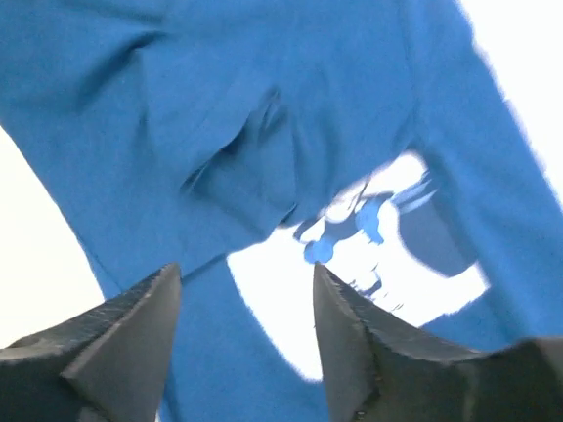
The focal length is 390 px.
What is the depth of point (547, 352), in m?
0.033
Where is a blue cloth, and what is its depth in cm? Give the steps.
Location: (188, 122)
Edges: (90, 256), (474, 52)
Apparent span = √((474 − 90)² + (256 − 52)²) = 435 px
Actual span ≈ 29.9 cm
Distance from the camera = focal length × actual span / apparent span = 390 × 29.9 / 435 = 26.8 cm
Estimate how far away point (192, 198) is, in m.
0.260
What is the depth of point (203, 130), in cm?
25.9
